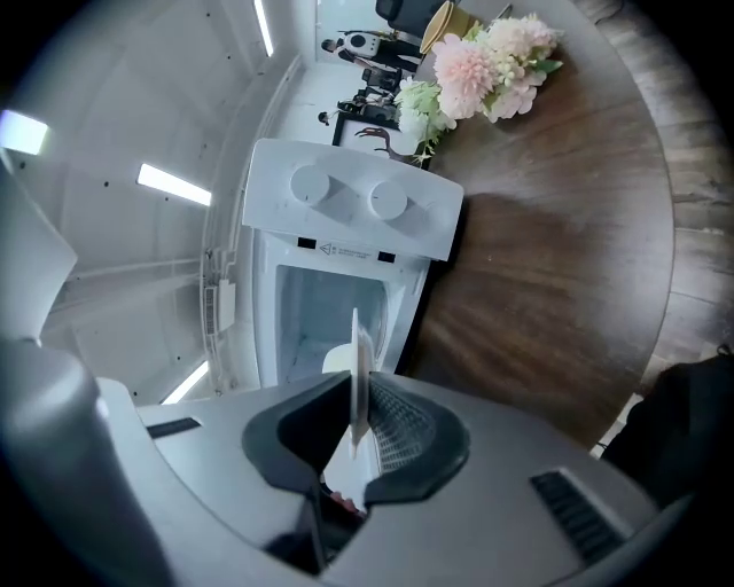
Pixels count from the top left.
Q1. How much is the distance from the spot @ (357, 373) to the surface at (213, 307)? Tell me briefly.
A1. Estimated: 372.7 centimeters.

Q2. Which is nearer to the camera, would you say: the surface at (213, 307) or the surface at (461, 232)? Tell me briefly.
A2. The surface at (461, 232), I think.

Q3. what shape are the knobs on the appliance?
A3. round

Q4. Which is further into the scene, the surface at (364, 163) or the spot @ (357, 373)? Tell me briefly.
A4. I think the surface at (364, 163).

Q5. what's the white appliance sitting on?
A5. a brown wooden table

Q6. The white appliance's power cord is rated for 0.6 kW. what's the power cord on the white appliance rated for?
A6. 0.6 kW

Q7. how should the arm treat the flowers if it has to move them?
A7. Grip them lightly and low down so the petals don't get crushed.

